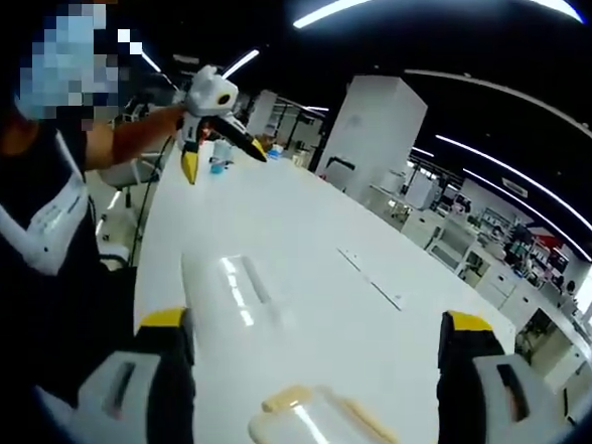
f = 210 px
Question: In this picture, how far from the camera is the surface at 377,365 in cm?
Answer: 30

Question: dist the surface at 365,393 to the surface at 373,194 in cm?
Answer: 339

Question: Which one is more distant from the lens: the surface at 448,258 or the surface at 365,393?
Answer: surface at 448,258

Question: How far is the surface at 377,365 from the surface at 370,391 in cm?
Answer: 6

